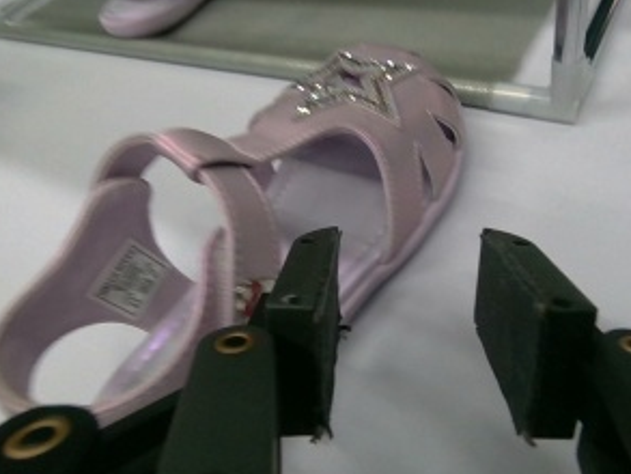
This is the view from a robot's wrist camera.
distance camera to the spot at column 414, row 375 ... 13 centimetres
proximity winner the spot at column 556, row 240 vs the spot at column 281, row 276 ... The spot at column 281, row 276
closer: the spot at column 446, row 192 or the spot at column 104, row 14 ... The spot at column 446, row 192
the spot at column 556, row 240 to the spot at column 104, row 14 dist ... 31 centimetres
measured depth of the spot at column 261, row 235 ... 10 centimetres
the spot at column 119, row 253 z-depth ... 14 centimetres
